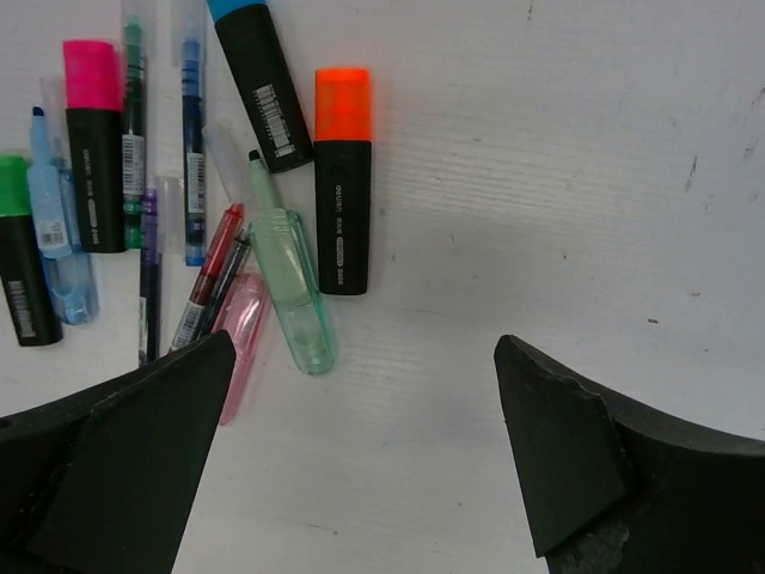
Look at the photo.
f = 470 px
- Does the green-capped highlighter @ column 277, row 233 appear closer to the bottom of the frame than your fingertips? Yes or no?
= no
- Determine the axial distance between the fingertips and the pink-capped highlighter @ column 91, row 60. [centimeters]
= 15.1
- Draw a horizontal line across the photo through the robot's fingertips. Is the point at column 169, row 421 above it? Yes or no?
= no
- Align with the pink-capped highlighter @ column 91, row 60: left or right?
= left
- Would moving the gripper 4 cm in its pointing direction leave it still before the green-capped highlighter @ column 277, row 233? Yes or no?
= yes
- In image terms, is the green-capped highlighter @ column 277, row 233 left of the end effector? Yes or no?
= yes
